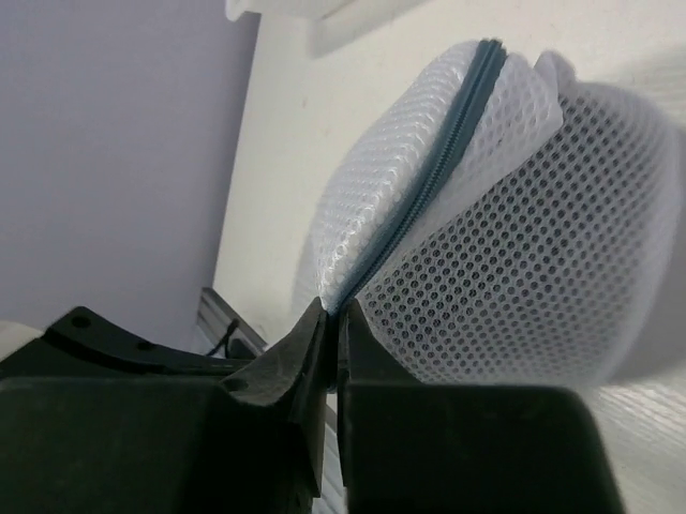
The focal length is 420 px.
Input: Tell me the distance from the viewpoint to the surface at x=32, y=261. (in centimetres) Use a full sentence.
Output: Judging by eye, the surface at x=32, y=261 is 62 cm from the camera.
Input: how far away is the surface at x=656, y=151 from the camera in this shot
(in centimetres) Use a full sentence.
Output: In camera coordinates, the surface at x=656, y=151 has a depth of 17 cm.
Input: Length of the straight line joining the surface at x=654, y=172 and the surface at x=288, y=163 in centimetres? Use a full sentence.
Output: Measured in 3D, the distance from the surface at x=654, y=172 to the surface at x=288, y=163 is 44 cm.
